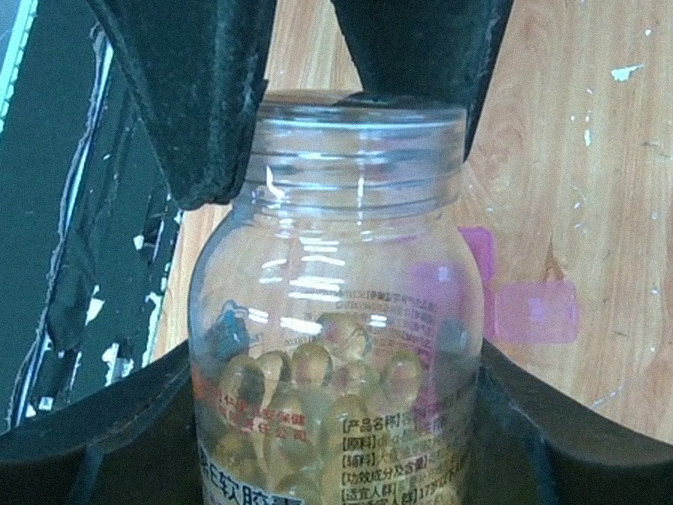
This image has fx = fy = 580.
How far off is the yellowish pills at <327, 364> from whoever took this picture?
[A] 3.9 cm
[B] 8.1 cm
B
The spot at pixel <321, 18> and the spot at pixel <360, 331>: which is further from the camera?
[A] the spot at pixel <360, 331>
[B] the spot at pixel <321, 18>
B
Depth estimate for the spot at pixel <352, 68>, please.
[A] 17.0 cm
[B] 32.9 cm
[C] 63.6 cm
B
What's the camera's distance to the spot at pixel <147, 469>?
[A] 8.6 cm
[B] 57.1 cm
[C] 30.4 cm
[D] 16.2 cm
A
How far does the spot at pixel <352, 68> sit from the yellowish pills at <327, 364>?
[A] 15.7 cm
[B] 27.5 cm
B
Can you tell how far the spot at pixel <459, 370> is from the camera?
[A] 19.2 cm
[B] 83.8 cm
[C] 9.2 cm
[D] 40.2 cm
C
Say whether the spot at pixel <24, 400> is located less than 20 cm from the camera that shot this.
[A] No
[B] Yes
A
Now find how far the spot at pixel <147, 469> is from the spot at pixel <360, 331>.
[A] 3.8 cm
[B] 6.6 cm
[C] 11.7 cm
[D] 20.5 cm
A
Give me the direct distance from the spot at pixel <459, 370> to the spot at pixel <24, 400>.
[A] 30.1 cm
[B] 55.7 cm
A
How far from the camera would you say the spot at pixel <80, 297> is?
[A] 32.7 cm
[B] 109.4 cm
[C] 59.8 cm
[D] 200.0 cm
A
